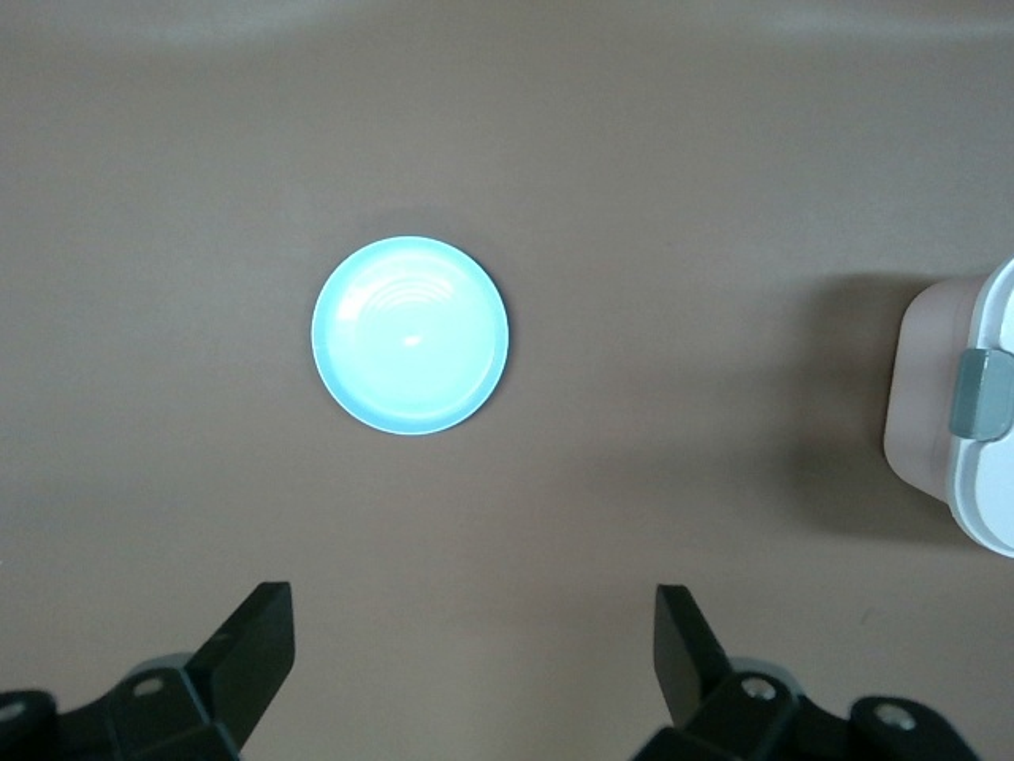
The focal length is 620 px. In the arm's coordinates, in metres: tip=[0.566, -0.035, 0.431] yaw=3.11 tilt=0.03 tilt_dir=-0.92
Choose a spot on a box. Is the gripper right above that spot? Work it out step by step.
Box: pixel (970, 416)
Spot straight below the gripper: (510, 421)
Gap right in the picture ≈ 0.332 m
Gap up in the picture ≈ 0.018 m
Picture right, in the arm's axes = (cos(yaw), sin(yaw)) = (cos(3.11), sin(3.11)) = (-1.000, 0.032)
Picture up, in the arm's axes = (-sin(yaw), cos(yaw)) = (-0.032, -1.000)
Move = gap right × picture right + gap up × picture up = 0.332 × (-1.000, 0.032) + 0.018 × (-0.032, -1.000) = (-0.333, -0.007) m
Goal = tip + move = (0.566, -0.035) + (-0.333, -0.007) = (0.233, -0.042) m
Length of the move = √((-0.333)² + (-0.007)²) = 0.333 m
Lined up (within 0.02 m)? 0.333 ≥ 0.02, so no
